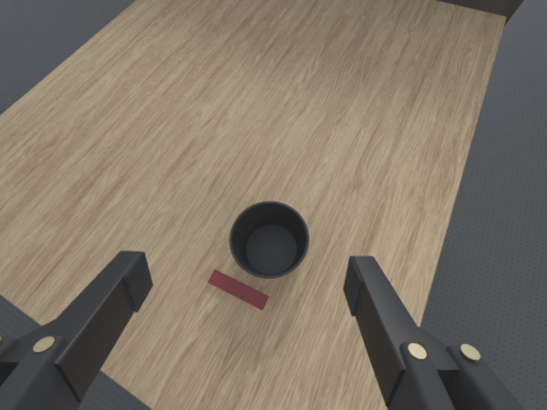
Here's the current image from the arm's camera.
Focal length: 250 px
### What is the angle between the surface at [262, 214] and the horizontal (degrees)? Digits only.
80

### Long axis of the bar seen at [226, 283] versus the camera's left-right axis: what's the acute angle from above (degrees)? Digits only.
25

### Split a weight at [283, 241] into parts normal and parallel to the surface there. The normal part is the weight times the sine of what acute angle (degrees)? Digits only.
90

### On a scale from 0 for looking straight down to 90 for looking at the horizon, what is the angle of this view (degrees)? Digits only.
24

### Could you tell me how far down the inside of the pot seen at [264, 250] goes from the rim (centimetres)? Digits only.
7

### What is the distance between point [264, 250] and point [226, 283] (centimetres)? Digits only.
8

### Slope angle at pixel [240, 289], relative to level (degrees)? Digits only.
0

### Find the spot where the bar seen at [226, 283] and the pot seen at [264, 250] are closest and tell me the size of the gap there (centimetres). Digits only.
2

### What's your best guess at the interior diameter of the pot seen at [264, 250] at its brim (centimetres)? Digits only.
11

